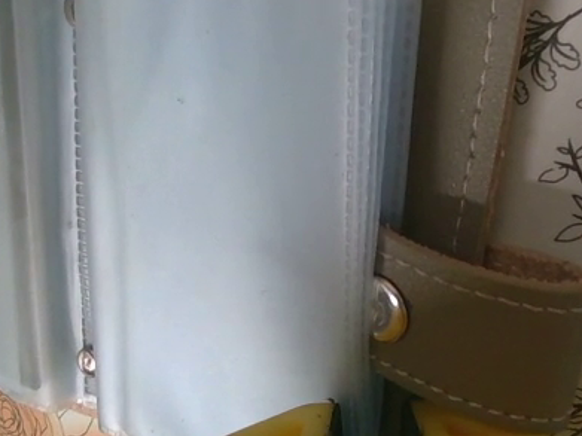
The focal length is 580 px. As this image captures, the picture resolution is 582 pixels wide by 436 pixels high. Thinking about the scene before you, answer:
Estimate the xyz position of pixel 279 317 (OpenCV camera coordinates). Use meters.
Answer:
(-0.002, 0.015, 0.091)

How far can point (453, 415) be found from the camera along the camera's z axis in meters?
0.080

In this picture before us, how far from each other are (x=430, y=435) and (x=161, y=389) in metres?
0.059

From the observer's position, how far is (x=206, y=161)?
0.092 m

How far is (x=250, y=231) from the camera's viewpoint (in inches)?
3.55

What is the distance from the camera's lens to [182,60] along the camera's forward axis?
90mm

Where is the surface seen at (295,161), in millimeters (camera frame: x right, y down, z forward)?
(1, -8, 81)

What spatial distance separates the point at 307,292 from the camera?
0.086 metres

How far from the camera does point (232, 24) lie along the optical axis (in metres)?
0.082

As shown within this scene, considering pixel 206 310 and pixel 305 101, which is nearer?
pixel 305 101

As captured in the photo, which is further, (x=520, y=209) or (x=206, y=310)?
(x=206, y=310)

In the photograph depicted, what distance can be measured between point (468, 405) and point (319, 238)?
0.098ft

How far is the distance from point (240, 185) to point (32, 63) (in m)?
0.049

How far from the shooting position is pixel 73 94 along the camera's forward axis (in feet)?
0.361

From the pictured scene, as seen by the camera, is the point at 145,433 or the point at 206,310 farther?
the point at 145,433

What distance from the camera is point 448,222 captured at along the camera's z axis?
77 millimetres

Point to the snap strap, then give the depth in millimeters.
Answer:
(481,326), 70 millimeters
